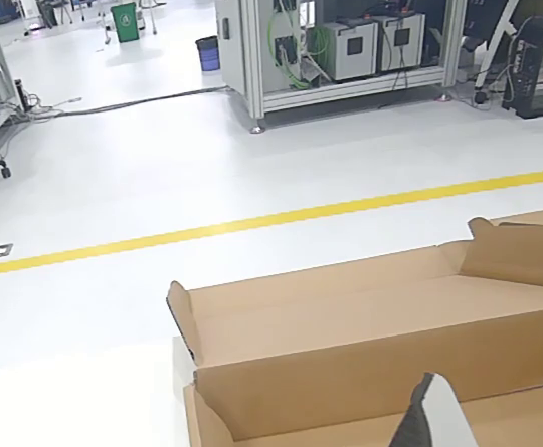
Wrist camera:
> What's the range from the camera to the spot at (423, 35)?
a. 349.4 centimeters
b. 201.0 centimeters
a
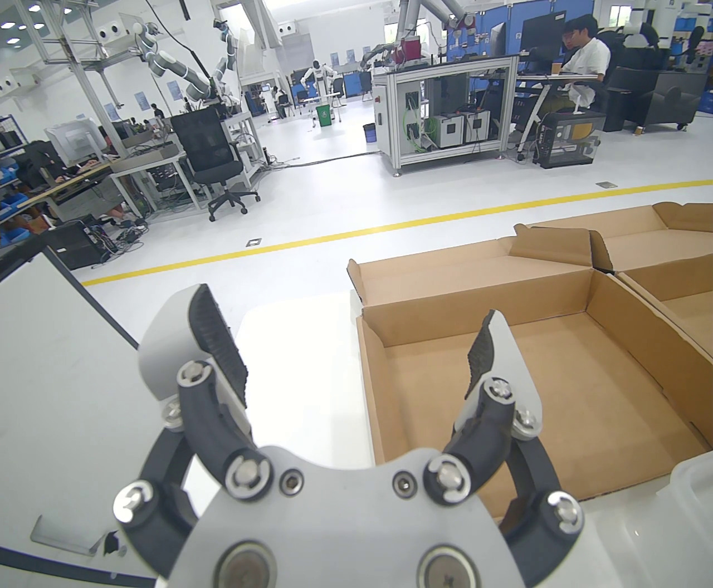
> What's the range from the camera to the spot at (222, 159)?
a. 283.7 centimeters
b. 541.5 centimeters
a
